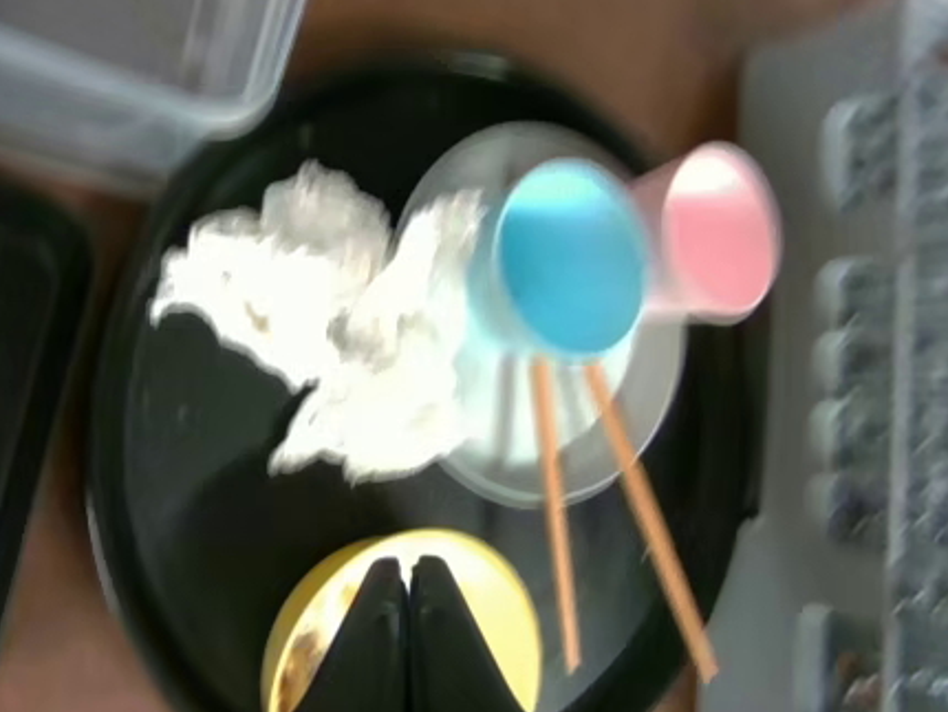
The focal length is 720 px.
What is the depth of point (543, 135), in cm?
38.7
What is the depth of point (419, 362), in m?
0.306
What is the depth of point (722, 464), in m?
0.431
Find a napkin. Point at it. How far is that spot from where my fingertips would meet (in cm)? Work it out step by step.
Where the fingertips would meet: pixel (408, 595), depth: about 9.5 cm
Napkin: pixel (316, 329), depth: about 29.7 cm
Forward = object depth - fingertip depth = 29.7 - 9.5 = 20.2 cm
Right of the fingertips: about -4.0 cm
Down from the fingertips: about -3.9 cm
Straight-line distance = sqrt(forward^2 + right^2 + down^2) = sqrt(20.2^2 + (-4.0)^2 + (-3.9)^2) = 21.0 cm
